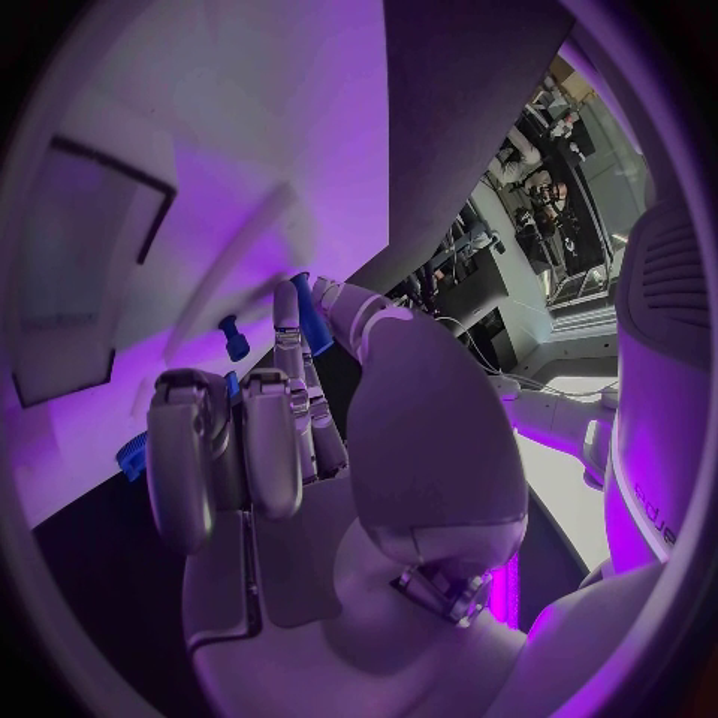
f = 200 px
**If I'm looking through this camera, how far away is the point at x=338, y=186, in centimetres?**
8.9 centimetres

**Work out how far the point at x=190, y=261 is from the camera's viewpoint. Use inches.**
2.4 inches

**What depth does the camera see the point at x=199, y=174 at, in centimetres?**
3.9 centimetres

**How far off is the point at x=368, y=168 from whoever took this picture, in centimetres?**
9.0 centimetres

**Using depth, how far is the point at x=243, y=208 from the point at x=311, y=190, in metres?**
0.034 metres

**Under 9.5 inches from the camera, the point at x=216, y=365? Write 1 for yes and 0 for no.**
1

